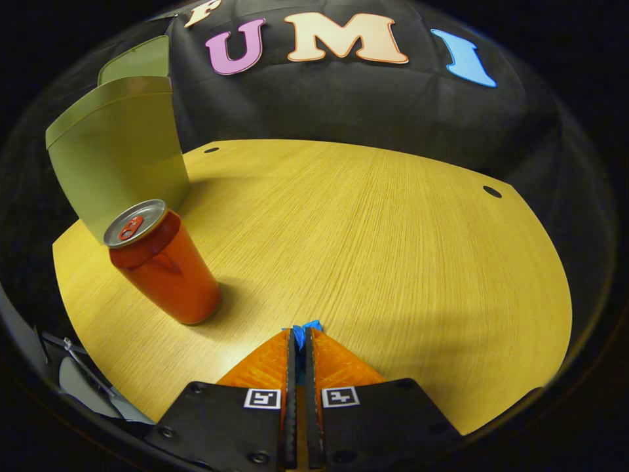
Q1. how much further back is the surface at x=369, y=200 compared to the surface at x=233, y=244
Roughly is fine.
A1. The gap is 75 mm.

Q2. how much further back is the wooden table at x=379, y=222 compared to the can at x=162, y=265
Roughly is fine.
A2. The gap is 156 mm.

Q3. how much further back is the surface at x=405, y=351 compared to the surface at x=274, y=359
Roughly is fine.
A3. The gap is 41 mm.

Q4. how much further back is the surface at x=449, y=137 compared to the surface at x=422, y=354
Roughly is fine.
A4. The gap is 319 mm.

Q5. Give me the depth of the surface at x=196, y=272. Roughly is fine.
A5. That's 141 mm.

Q6. Taking depth into account, what's the distance between the surface at x=405, y=351 and the can at x=162, y=265? Roughly is fine.
A6. Estimated: 192 mm.

Q7. What's the as-the-crow-flies distance from the wooden table at x=379, y=222 to the surface at x=233, y=244? Roughly is fine.
A7. Somewhere around 180 mm.

Q8. Could you work out the distance between the surface at x=449, y=137 and the surface at x=422, y=354? Roughly is fine.
A8. I'd say 602 mm.

